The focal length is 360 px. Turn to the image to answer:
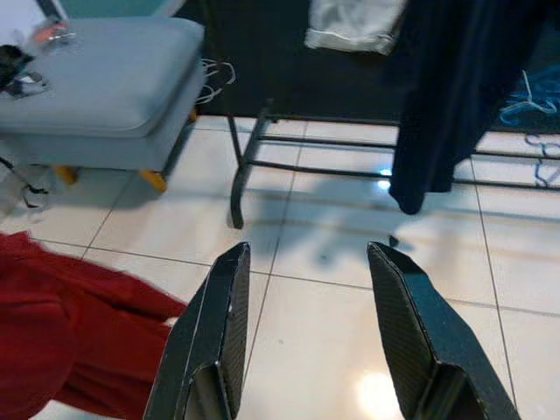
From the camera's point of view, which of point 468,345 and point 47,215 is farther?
point 47,215

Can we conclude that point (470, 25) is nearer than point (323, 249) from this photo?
Yes

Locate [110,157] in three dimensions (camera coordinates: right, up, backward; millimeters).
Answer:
(-456, 126, -949)

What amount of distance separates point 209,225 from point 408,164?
0.593 meters

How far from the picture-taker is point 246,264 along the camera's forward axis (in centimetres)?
10.3

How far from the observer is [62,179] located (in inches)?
46.71

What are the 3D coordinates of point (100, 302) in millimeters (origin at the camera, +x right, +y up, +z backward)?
(-159, -86, -311)

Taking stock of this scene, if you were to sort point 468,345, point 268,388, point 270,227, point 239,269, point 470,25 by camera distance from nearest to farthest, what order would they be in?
point 468,345 → point 239,269 → point 470,25 → point 268,388 → point 270,227

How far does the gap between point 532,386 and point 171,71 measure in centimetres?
110.2

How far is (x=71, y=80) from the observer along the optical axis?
0.915 m

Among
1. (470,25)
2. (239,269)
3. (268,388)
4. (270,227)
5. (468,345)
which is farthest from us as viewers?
(270,227)

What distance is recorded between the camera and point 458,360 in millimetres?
66

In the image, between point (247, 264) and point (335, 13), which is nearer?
point (247, 264)

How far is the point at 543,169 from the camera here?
1014mm

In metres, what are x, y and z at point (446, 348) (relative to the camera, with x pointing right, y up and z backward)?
(0.032, -0.028, -0.068)

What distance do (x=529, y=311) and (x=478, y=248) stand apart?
0.574 ft

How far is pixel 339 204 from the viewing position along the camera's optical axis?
1.033 m

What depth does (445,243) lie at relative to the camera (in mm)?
921

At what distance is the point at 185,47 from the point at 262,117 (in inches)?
11.91

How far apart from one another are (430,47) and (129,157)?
76.2 centimetres

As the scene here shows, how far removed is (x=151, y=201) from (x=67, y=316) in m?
0.882

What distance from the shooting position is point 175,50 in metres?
0.991

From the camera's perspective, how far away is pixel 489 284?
84.3 cm
